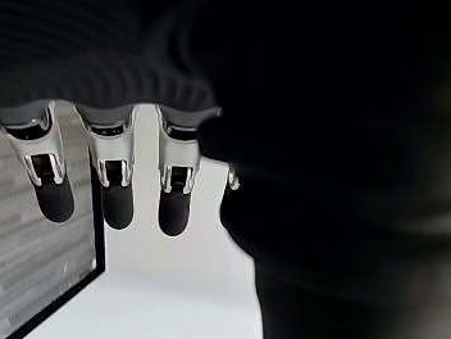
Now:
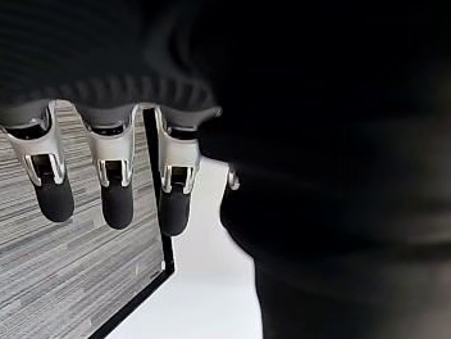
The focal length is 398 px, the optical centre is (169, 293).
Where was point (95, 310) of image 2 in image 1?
[15, 309]
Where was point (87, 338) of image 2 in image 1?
out of view
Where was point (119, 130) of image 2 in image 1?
on the gripper
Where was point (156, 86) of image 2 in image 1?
on the gripper
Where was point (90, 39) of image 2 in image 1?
on the gripper
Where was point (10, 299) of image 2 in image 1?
out of view
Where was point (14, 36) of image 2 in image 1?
on the gripper
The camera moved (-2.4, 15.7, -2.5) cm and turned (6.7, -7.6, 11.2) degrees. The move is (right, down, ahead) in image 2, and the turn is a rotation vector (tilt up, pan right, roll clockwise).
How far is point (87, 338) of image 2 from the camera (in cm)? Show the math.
Same point in image 1: out of view, so can't triangulate
Depth ≈ 95.9 cm
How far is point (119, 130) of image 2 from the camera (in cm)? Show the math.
Same point in image 1: it moves with the camera, so can't triangulate
Depth ≈ 13.0 cm
